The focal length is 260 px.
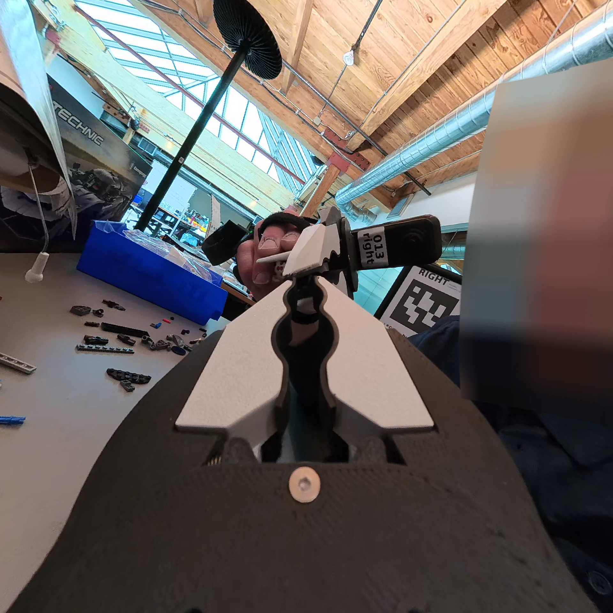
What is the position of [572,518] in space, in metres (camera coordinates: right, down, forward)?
(0.236, 0.189, 0.228)

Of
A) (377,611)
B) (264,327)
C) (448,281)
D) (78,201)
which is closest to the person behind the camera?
(377,611)

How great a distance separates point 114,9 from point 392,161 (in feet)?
16.558

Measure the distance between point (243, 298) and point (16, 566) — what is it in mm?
1624

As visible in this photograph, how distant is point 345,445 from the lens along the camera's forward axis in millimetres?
411

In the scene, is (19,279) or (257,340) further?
(19,279)

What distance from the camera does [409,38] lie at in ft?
7.922

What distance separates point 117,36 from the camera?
438.9cm

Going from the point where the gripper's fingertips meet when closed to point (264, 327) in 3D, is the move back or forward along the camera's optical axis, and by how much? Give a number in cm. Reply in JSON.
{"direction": "back", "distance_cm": 5.7}

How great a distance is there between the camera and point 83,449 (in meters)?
0.205

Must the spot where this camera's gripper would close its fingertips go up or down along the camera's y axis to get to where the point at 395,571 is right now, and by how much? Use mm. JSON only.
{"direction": "down", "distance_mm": 56}

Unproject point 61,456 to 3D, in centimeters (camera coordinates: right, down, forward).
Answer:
(-18.3, 11.2, 19.2)

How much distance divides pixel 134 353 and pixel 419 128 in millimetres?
3993

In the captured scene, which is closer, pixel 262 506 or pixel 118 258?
pixel 262 506

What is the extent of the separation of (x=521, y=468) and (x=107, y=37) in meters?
7.305

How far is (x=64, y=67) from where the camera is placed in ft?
15.617

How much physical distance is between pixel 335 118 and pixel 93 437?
475.0 centimetres

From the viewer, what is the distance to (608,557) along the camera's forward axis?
0.210m

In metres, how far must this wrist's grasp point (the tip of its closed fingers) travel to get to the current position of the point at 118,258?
0.524

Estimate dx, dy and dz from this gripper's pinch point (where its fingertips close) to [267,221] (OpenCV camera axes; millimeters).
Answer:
(-32, -53, 55)

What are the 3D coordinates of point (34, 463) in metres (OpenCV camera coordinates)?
(-0.189, 0.108, 0.178)

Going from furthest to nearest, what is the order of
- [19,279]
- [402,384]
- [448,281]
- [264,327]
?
[448,281]
[19,279]
[264,327]
[402,384]

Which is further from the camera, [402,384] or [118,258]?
[118,258]

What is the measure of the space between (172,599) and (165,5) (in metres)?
5.305

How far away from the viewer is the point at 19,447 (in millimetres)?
182

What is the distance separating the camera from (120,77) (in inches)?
184.65

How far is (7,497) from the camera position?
155mm
